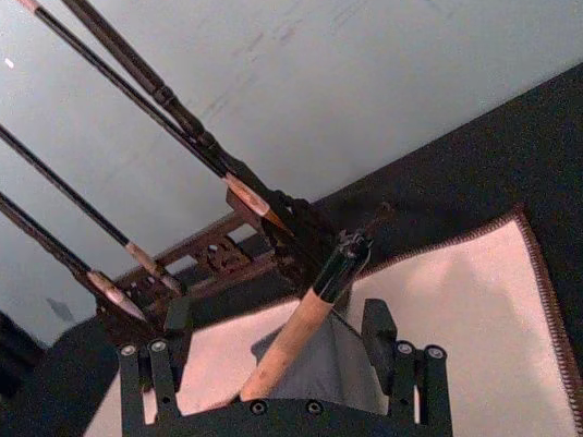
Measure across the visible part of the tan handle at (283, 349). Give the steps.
Real size ~ 1.4 cm
Edges: (272, 342), (296, 358)
Size in pixels = sqrt((296 - 272)**2 + (358 - 342)**2) = 29 px
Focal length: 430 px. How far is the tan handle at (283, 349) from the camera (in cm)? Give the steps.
Distance from the camera = focal length * real size / size in pixels = 430 * 1.4 / 29 = 20.8 cm
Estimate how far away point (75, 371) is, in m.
0.689
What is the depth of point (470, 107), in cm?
38.8
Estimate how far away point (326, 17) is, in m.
0.379
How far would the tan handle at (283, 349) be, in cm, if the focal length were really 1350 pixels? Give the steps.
Distance from the camera = focal length * real size / size in pixels = 1350 * 1.4 / 29 = 65.2 cm
